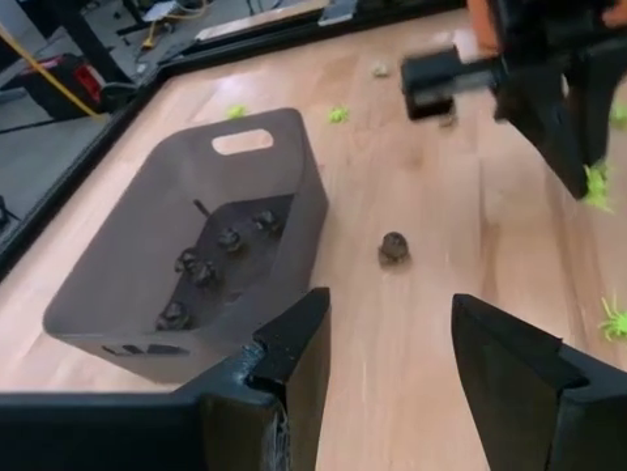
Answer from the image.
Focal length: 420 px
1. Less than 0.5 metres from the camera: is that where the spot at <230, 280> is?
yes
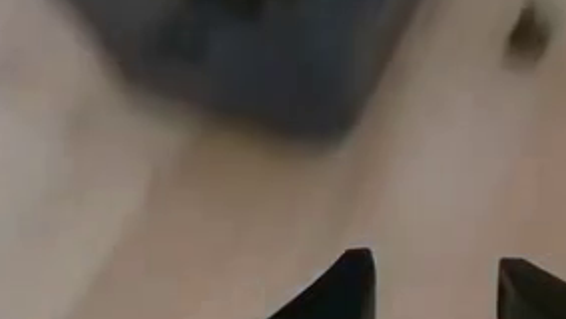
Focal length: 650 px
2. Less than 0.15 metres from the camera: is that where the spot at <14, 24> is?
no
